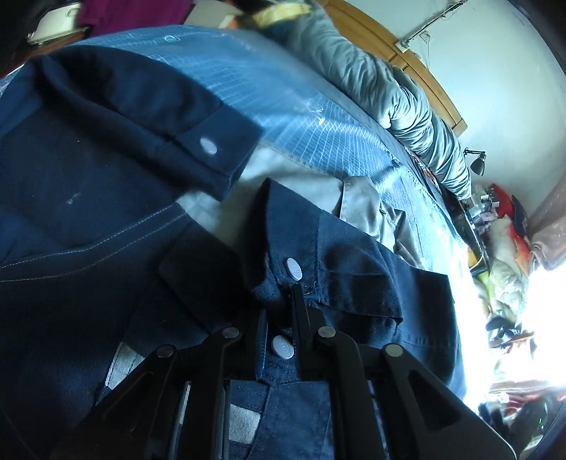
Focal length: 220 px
What depth would a depth sensor at the camera report for point [321, 340]? Measure in cm. Return JSON.
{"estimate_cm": 7.3}
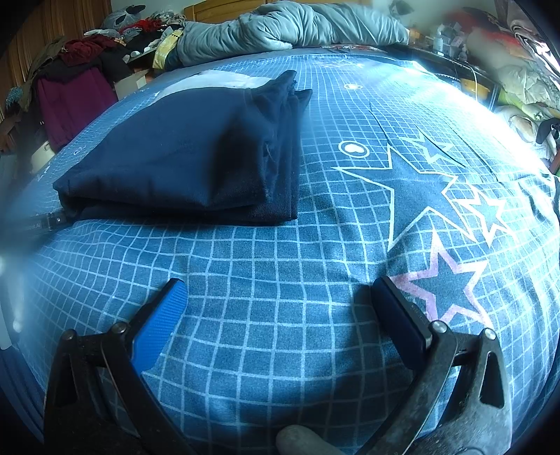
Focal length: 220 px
What depth would a depth sensor at the camera report for point [234, 294]? Measure in cm. Return JSON.
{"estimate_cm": 10.0}
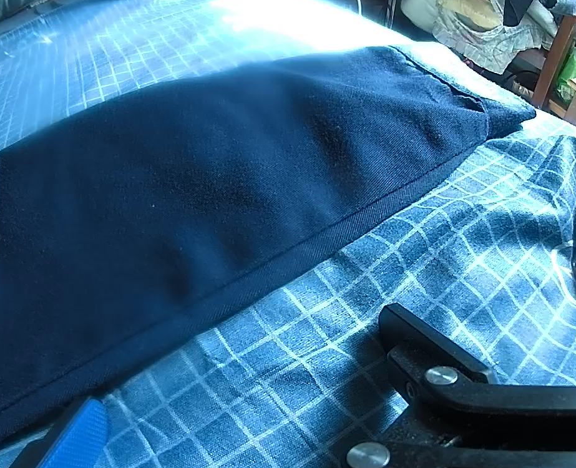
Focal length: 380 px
What depth would a depth sensor at the camera report for point [54, 131]? Measure in cm. Return JSON.
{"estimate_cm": 17.3}
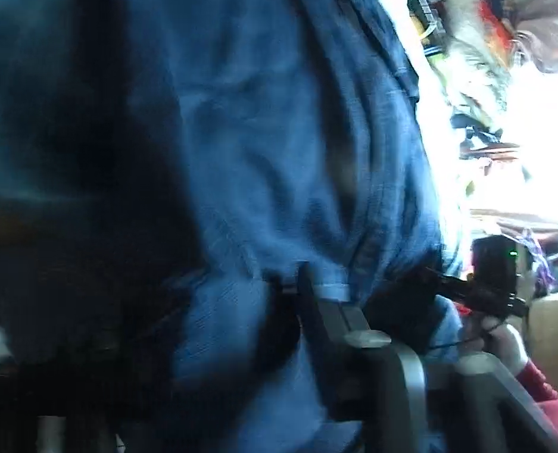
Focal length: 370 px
What depth would a depth sensor at the camera report for point [412, 219]? Measure in cm. Return JSON.
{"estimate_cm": 36.2}
